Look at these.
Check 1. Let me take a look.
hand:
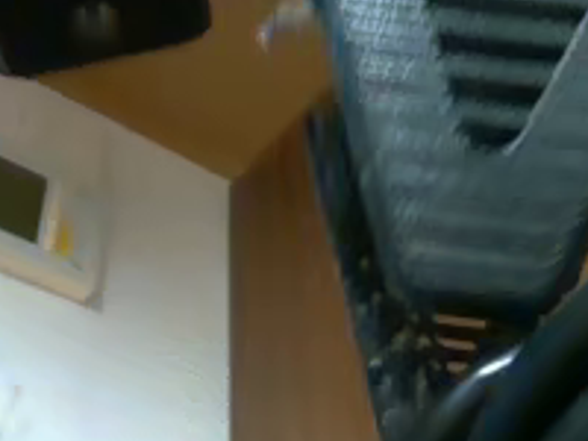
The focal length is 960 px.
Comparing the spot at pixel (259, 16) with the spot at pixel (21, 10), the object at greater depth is the spot at pixel (259, 16).
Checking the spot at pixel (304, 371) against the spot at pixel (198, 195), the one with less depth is the spot at pixel (304, 371).
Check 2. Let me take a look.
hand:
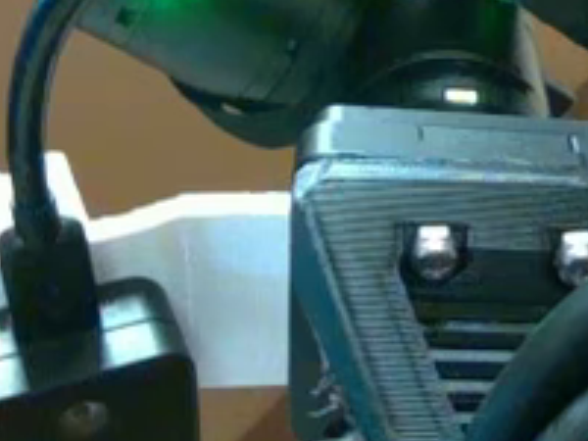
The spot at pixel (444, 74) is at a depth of 21.4 centimetres.
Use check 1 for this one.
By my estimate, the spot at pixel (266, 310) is 85.1 centimetres from the camera.
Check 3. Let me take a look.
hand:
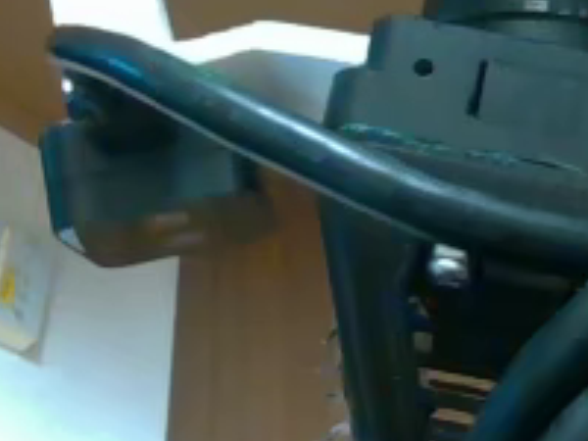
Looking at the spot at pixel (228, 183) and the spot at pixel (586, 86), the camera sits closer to the spot at pixel (586, 86).
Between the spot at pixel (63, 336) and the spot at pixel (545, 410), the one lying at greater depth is the spot at pixel (63, 336).
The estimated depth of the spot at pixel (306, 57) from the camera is 18.4 centimetres.
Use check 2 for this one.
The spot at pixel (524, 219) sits 13.5 centimetres from the camera.
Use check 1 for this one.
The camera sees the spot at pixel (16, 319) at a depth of 75.3 centimetres.
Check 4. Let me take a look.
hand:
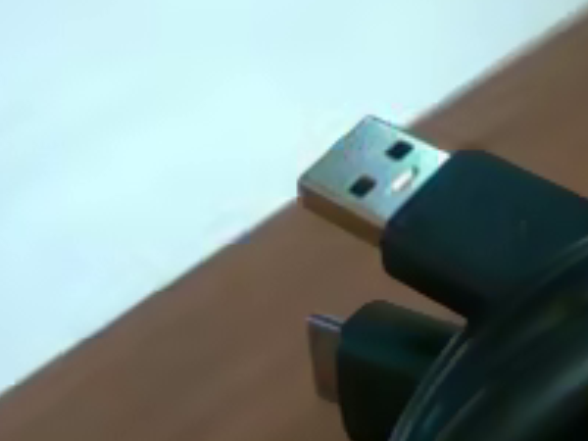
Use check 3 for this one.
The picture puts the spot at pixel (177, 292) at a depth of 97.3 centimetres.
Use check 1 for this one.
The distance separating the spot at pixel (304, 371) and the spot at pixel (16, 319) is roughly 21.9 centimetres.
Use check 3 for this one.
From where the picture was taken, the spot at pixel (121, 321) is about 89.3 centimetres away.
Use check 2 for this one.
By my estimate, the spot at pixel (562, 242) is 13.4 centimetres from the camera.
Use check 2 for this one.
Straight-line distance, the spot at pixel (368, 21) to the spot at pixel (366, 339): 12.0 centimetres.
